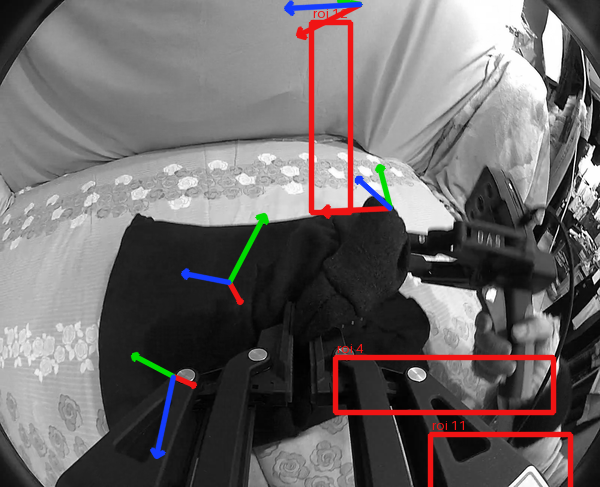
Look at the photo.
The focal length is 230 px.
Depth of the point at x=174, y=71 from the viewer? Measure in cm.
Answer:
Around 25.1 centimeters.
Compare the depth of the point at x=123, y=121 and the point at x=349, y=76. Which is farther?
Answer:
The point at x=349, y=76.
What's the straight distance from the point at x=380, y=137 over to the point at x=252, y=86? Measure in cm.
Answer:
Around 35.6 centimeters.
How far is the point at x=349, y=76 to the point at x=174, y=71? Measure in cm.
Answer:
Around 34.1 centimeters.
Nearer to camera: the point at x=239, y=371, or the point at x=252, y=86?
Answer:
The point at x=239, y=371.
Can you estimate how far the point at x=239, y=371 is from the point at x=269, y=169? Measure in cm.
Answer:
Around 40.8 centimeters.
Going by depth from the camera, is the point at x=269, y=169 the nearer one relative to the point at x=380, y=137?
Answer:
Yes.
